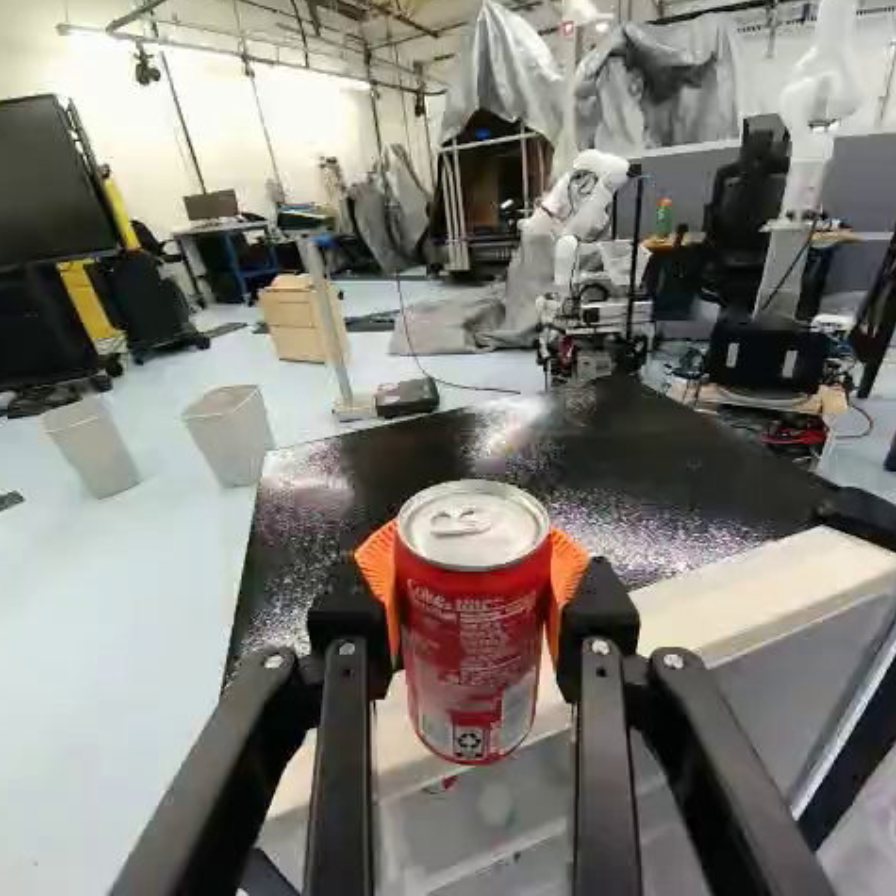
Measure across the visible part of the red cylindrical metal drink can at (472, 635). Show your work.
Actual size ≈ 11.4 cm
Endpoints: (472, 480), (472, 763)
Size in the image = 763 - 480 = 283 px
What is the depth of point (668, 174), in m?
2.88
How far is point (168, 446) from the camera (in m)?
2.51
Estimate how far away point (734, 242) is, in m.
2.19
